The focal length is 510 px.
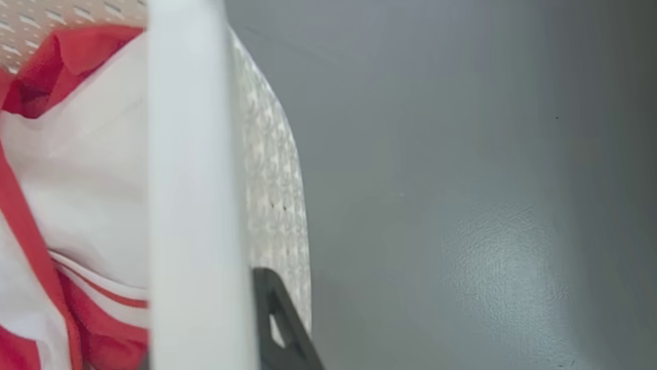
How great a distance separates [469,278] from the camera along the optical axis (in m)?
0.207

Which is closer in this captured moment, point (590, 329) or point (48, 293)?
point (48, 293)

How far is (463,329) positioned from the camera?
20.7cm

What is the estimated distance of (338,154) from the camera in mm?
213

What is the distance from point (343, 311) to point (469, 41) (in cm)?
11.5

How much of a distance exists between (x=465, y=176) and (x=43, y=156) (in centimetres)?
16.0

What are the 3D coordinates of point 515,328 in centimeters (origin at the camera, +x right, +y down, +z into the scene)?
(7.0, 5.5, 20.5)

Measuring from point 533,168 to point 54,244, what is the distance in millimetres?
181

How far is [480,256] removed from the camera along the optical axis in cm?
20.8

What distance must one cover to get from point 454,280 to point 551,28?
102mm

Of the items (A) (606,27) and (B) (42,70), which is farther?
(A) (606,27)

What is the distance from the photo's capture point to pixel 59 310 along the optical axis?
0.152 m

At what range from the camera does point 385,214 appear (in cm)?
21.1

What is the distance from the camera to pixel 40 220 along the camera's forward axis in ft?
0.534

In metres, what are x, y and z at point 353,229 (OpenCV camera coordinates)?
(0.010, 0.018, 0.212)

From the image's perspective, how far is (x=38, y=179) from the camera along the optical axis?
16.5 cm

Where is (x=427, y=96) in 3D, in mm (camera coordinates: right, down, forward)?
(37, -33, 212)

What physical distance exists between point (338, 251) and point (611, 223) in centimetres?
10.3

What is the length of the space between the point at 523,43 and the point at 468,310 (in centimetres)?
10.3

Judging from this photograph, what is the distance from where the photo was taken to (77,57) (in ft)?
0.519
